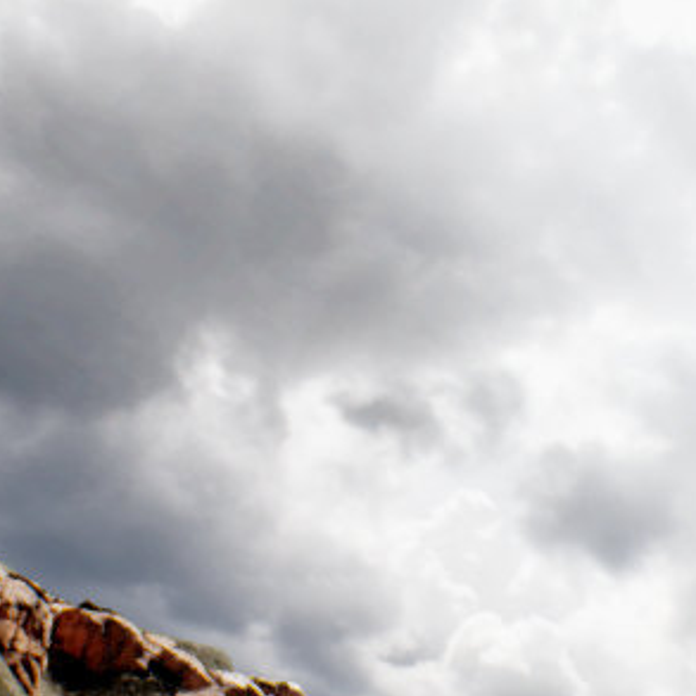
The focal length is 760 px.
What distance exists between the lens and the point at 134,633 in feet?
250

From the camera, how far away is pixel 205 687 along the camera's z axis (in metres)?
76.5

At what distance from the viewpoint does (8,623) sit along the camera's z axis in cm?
5839

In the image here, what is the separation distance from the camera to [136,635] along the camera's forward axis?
76495 millimetres
